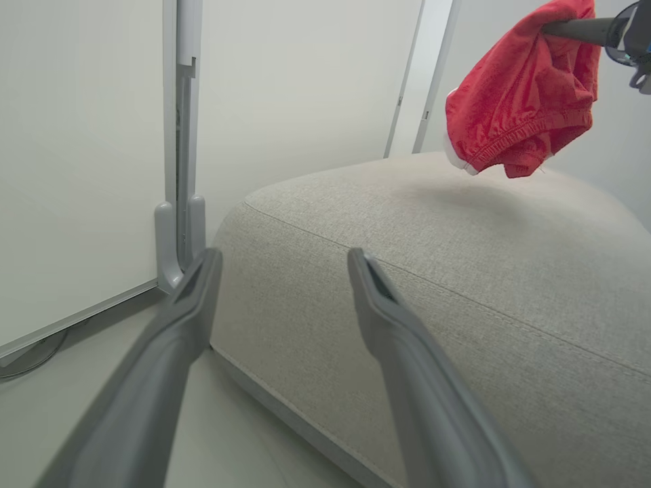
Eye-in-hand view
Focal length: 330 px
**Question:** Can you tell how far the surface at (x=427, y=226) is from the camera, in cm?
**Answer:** 36

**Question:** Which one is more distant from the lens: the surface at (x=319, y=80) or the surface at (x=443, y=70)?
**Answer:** surface at (x=443, y=70)

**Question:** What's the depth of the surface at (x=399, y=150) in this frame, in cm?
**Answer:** 146

